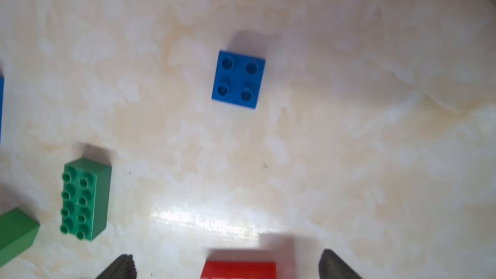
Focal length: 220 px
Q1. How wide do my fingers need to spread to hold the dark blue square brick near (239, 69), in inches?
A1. 1.2in

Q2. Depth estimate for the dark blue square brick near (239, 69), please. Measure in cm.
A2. 14.7cm

